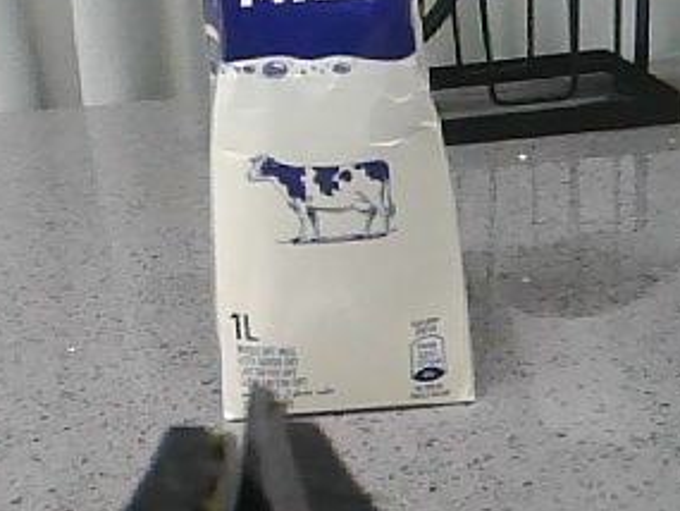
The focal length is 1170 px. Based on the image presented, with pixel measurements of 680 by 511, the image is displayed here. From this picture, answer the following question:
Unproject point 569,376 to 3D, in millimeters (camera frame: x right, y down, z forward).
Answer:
(69, 36, 364)

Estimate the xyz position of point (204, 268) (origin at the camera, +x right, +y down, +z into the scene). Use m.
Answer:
(-0.056, 0.005, 0.476)

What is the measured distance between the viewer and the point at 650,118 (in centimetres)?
62.1

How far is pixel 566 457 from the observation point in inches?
12.61

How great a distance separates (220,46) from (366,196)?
0.056 meters

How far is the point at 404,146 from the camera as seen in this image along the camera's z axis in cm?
31.0

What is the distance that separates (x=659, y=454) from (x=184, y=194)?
312 millimetres

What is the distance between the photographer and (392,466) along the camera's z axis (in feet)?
1.053

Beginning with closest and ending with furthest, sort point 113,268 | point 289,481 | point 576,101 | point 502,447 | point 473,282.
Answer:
point 289,481 → point 502,447 → point 473,282 → point 113,268 → point 576,101

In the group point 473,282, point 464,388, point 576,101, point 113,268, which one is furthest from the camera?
point 576,101

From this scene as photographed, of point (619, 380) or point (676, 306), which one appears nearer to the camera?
point (619, 380)

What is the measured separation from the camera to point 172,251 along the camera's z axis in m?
0.497

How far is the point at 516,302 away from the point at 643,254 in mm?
65

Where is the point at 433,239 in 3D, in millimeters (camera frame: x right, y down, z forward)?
(25, -4, 326)

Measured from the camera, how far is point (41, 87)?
790 millimetres

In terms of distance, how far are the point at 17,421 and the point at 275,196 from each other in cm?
11.6

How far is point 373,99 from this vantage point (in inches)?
11.91

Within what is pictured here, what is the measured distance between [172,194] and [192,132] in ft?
0.399

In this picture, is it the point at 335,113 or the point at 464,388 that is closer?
the point at 335,113

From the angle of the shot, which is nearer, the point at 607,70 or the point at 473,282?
the point at 473,282

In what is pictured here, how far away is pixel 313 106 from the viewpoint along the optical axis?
0.991 ft

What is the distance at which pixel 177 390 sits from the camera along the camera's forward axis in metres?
0.373

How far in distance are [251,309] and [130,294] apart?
0.445 feet
